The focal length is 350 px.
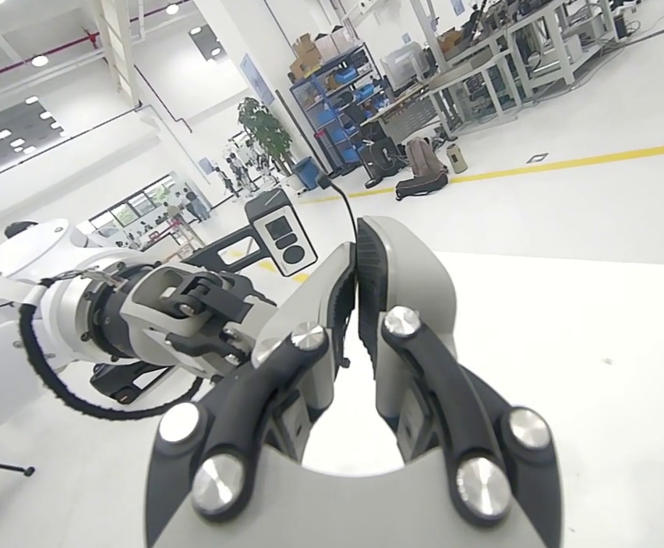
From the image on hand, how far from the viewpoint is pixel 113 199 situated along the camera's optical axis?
6560 millimetres

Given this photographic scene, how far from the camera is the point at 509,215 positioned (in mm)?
2042

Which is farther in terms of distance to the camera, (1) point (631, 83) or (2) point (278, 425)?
(1) point (631, 83)

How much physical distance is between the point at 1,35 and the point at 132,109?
1.89 metres

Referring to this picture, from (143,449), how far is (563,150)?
10.933ft

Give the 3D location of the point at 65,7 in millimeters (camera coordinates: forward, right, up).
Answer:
(5671, -4421, 4482)

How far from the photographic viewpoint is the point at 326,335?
0.09 metres

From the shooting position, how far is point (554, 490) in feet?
0.21

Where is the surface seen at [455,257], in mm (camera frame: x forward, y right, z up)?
(738, 271, 40)

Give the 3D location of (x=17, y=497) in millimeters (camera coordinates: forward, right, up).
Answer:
(2663, -2102, -1477)

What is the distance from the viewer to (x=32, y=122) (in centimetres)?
619.0

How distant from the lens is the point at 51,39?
6.01 meters

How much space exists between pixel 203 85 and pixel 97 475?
666.6cm

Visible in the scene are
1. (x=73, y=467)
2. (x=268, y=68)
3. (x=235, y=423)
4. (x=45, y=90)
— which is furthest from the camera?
(x=45, y=90)

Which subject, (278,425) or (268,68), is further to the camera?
(268,68)

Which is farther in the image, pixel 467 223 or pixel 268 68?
pixel 268 68

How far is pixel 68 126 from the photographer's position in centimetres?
641.6

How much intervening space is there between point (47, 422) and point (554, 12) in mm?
5934

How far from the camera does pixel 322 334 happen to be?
90 mm

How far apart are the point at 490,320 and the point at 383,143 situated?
3848mm

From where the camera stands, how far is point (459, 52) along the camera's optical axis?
3.63 metres

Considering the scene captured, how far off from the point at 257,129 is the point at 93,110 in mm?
3558

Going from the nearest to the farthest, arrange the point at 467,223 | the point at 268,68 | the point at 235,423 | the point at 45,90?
the point at 235,423 → the point at 467,223 → the point at 268,68 → the point at 45,90
